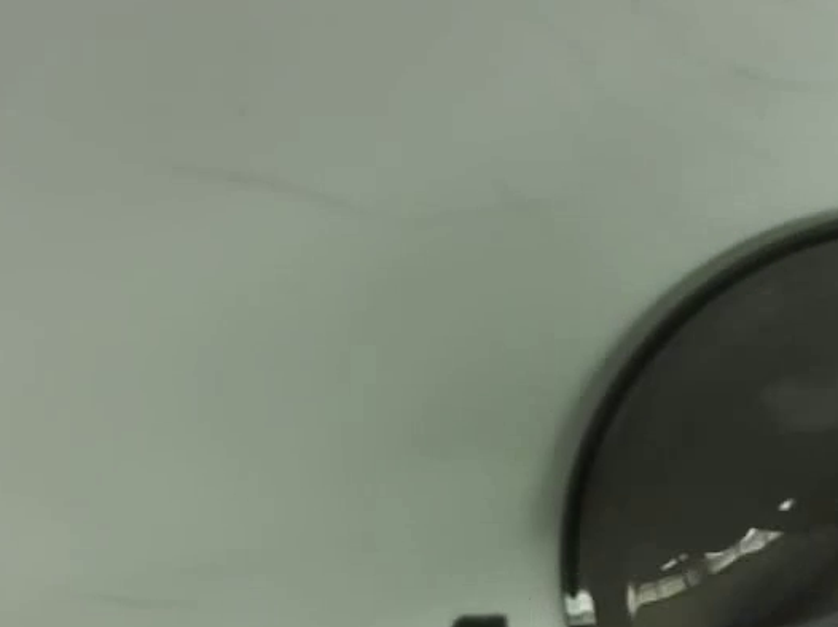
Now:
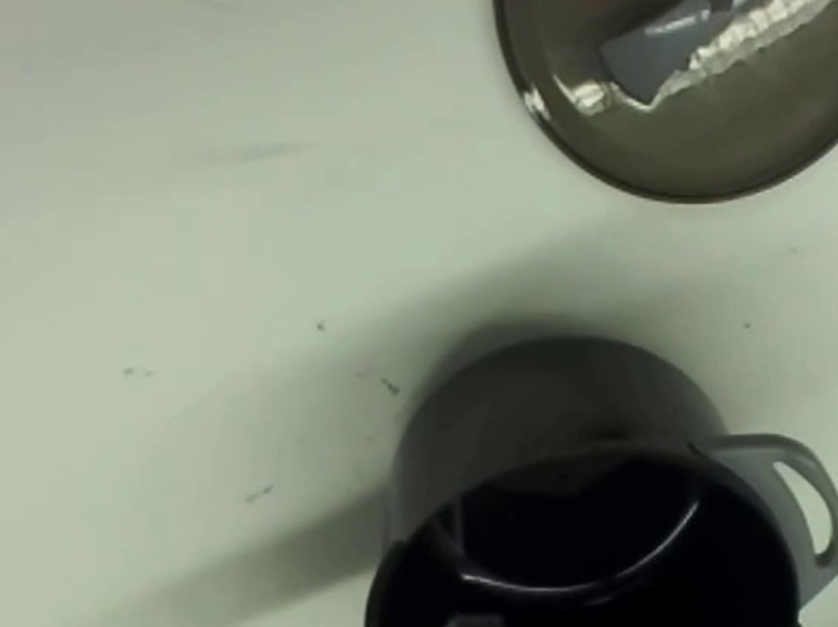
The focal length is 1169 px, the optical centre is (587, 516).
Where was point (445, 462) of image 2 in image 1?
out of view
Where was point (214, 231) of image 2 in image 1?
out of view
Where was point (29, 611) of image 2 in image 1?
out of view
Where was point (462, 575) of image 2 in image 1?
out of view
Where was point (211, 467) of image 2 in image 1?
out of view
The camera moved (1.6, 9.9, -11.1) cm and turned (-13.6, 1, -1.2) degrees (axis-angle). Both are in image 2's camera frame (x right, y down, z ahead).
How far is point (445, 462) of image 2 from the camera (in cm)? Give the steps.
Same point in image 1: out of view, so can't triangulate
Estimated depth ≈ 31.0 cm
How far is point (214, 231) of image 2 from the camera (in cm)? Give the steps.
Same point in image 1: out of view, so can't triangulate
Estimated depth ≈ 33.5 cm
